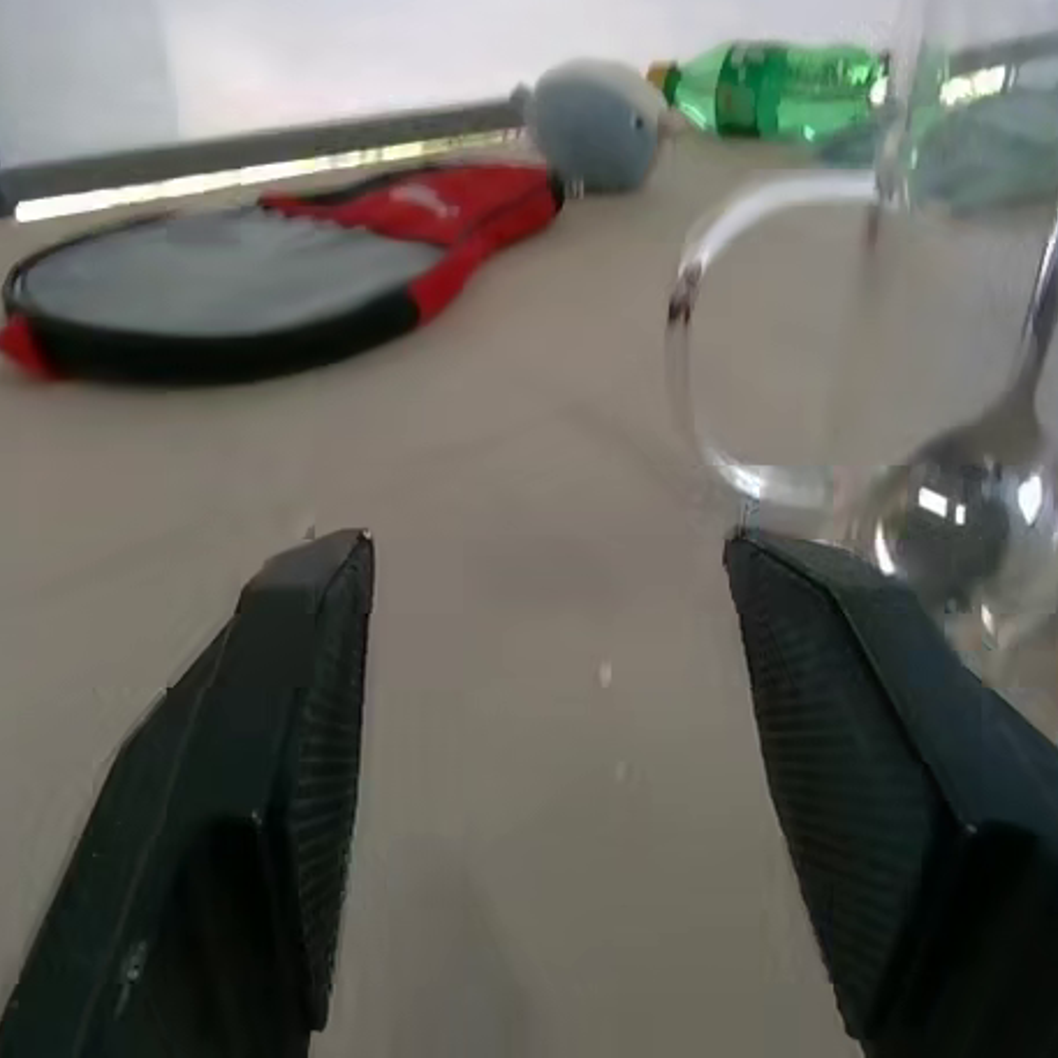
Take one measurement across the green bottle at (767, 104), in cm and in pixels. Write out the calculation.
True size ≈ 6.0 cm
Opposite edges: (767, 45), (767, 137)
Size in the image = 137 - 45 = 92 px
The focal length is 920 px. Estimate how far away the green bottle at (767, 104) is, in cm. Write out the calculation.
Distance from the camera = focal length × true size / size in the image = 920 × 6.0 / 92 = 60.0 cm
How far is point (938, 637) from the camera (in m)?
0.07
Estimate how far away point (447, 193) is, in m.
0.46
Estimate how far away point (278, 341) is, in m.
0.33
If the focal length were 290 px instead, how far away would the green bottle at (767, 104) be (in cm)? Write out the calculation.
Distance from the camera = focal length × true size / size in the image = 290 × 6.0 / 92 = 18.9 cm
